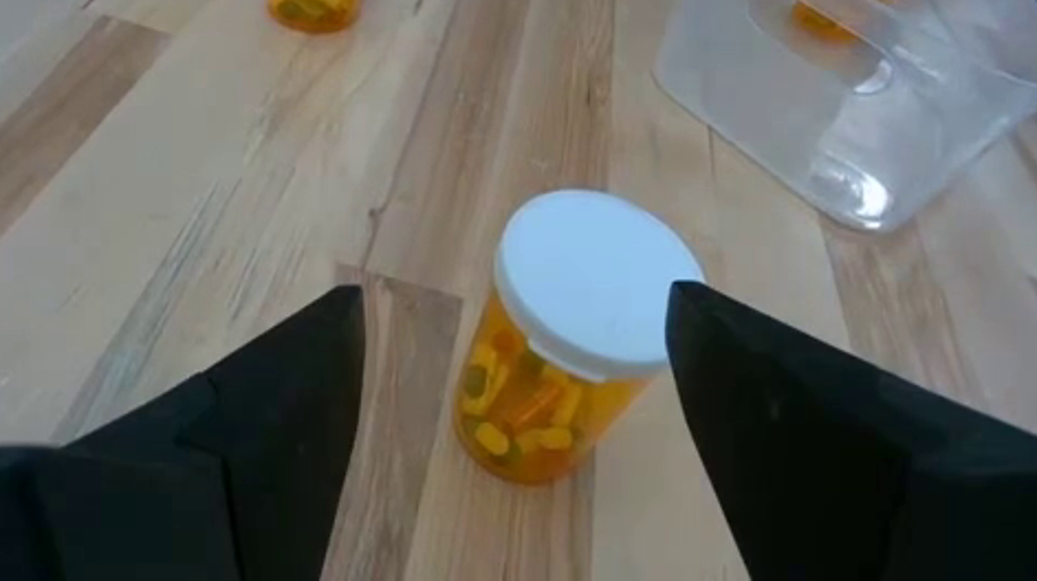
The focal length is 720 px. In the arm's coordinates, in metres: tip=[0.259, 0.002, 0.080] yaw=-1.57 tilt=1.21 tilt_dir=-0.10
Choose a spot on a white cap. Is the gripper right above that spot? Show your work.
White cap: pixel (593, 258)
Spot straight below the gripper: (411, 556)
Error right in the image ≈ 0.025 m
Error up in the image ≈ 0.037 m
Image right, in the arm's axes = (cos(yaw), sin(yaw)) = (cos(-1.57), sin(-1.57)) = (0.001, -1.000)
Image up, in the arm's axes = (-sin(yaw), cos(yaw)) = (1.000, 0.001)
Move = error right × image right + error up × image up = 0.025 × (0.001, -1.000) + 0.037 × (1.000, 0.001) = (0.037, -0.025) m
Goal = tip + move = (0.259, 0.002) + (0.037, -0.025) = (0.296, -0.023) m
Length of the move = √(0.037² + (-0.025)²) = 0.045 m
Lined up (within 0.02 m)? 0.045 ≥ 0.02, so no
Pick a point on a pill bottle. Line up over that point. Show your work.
Pill bottle: pixel (569, 353)
Spot straight below the gripper: (411, 556)
Error right in the image ≈ 0.019 m
Error up in the image ≈ 0.015 m
Image right, in the arm's axes = (cos(yaw), sin(yaw)) = (cos(-1.57), sin(-1.57)) = (0.001, -1.000)
Image up, in the arm's axes = (-sin(yaw), cos(yaw)) = (1.000, 0.001)
Move = error right × image right + error up × image up = 0.019 × (0.001, -1.000) + 0.015 × (1.000, 0.001) = (0.015, -0.019) m
Goal = tip + move = (0.259, 0.002) + (0.015, -0.019) = (0.274, -0.017) m
Length of the move = √(0.015² + (-0.019)²) = 0.024 m
Lined up to begin with (within 0.02 m)? 0.024 ≥ 0.02, so no
